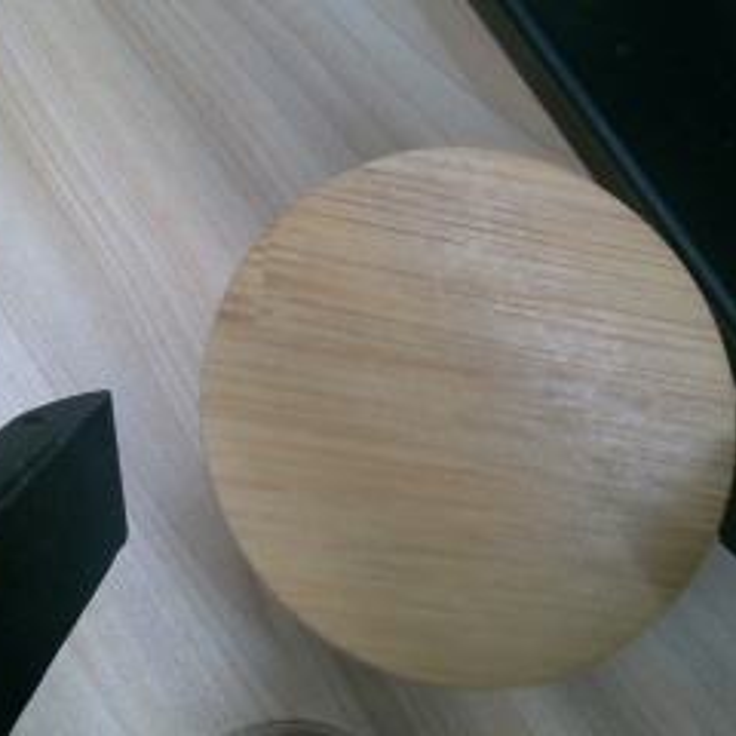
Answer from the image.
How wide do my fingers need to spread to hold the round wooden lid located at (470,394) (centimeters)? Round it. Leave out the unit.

7

